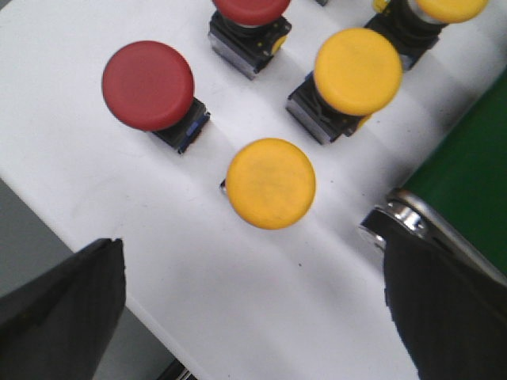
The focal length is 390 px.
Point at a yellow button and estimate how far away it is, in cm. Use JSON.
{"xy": [270, 180], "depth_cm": 16.1}
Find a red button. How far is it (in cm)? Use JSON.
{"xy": [146, 78], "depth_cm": 16.2}
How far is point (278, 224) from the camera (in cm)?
16.1
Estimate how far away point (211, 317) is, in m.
0.226
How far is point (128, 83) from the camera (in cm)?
16.1
